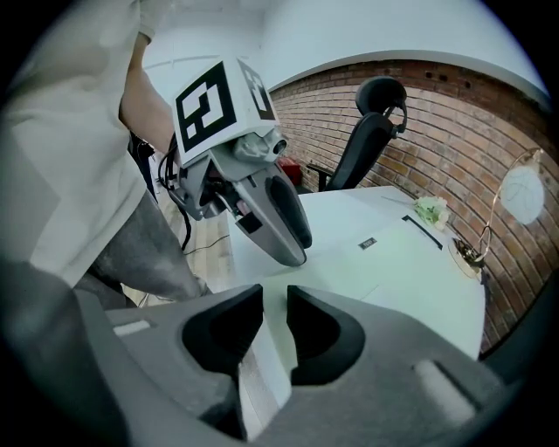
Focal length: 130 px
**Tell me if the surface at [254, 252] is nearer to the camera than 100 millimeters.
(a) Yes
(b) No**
b

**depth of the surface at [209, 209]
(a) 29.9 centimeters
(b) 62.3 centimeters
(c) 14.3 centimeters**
c

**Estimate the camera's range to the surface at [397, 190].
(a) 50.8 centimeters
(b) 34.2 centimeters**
a

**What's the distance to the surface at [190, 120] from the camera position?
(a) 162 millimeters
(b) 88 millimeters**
b

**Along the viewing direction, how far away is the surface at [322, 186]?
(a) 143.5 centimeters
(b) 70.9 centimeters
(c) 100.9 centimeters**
c

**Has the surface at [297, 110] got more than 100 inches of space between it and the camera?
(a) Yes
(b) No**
b

